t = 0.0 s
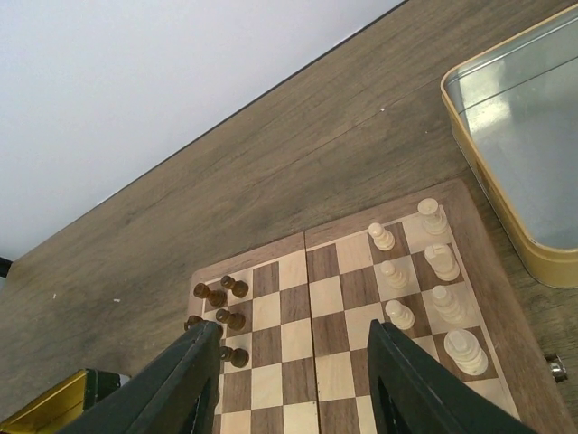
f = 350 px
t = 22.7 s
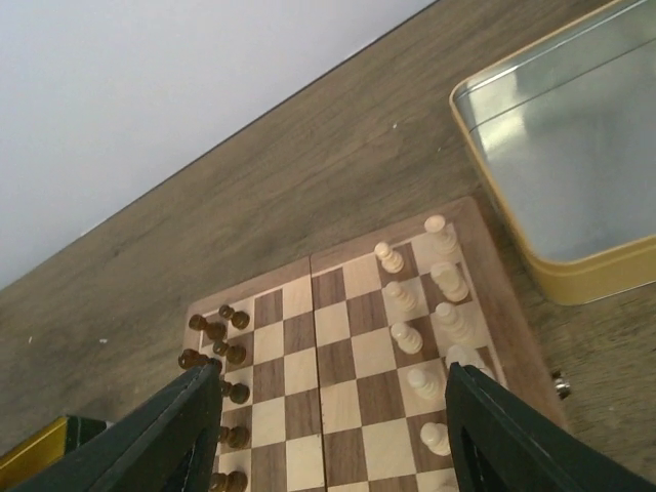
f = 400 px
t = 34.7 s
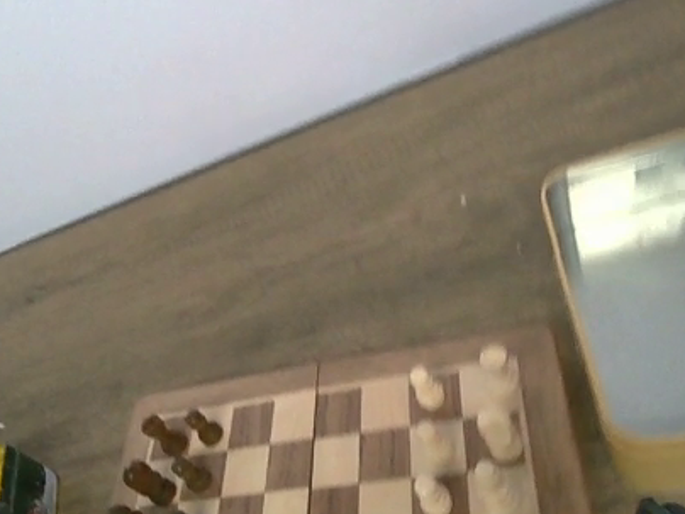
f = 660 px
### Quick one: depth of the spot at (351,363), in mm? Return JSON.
{"value_mm": 413}

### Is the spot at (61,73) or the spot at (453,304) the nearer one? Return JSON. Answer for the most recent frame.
{"value": "spot at (453,304)"}

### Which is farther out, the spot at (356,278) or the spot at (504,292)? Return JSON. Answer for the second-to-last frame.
{"value": "spot at (356,278)"}

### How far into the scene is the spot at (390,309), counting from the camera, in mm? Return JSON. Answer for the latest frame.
{"value_mm": 464}

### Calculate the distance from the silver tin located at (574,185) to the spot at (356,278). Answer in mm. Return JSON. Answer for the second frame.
{"value_mm": 175}

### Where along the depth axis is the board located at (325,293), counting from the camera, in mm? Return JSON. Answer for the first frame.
{"value_mm": 291}

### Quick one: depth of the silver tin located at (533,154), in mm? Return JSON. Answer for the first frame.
{"value_mm": 282}

